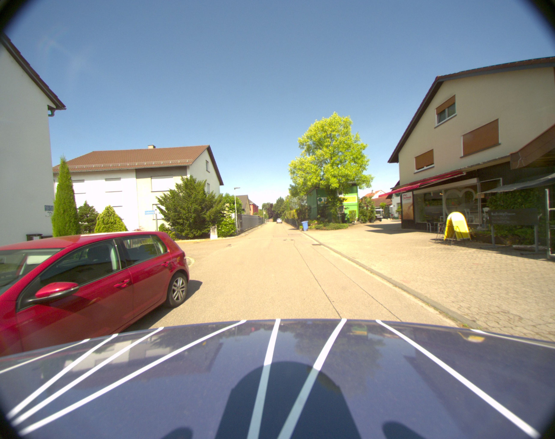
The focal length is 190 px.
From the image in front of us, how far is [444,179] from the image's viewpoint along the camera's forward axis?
39.4ft

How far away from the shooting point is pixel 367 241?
12.5 m

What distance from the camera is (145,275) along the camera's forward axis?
118 inches

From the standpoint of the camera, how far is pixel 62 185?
13.7 ft

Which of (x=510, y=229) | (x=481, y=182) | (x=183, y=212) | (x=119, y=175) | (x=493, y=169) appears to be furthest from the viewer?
(x=119, y=175)

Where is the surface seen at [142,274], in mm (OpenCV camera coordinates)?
(-2067, 796, 2962)

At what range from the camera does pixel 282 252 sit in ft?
31.6

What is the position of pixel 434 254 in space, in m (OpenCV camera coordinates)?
(6.26, 1.33, 7.81)

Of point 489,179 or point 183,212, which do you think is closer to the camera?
point 489,179

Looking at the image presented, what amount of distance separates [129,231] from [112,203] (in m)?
3.15

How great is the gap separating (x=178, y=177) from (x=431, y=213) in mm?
22455

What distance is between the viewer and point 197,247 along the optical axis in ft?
45.0

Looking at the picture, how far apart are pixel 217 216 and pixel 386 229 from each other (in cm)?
1776

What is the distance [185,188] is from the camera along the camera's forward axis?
54.3 feet

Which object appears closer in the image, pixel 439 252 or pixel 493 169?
pixel 439 252

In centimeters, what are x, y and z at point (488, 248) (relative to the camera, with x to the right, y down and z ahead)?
(874, 113, 812)

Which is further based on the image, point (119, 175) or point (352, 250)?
point (119, 175)

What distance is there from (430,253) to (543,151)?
436 centimetres

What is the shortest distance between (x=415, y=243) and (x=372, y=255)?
4.16m

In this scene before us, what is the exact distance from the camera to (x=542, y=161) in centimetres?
545

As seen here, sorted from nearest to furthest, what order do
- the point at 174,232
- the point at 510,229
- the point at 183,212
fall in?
the point at 510,229, the point at 183,212, the point at 174,232

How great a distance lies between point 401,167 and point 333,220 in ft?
26.5

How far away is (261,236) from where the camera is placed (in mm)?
18754
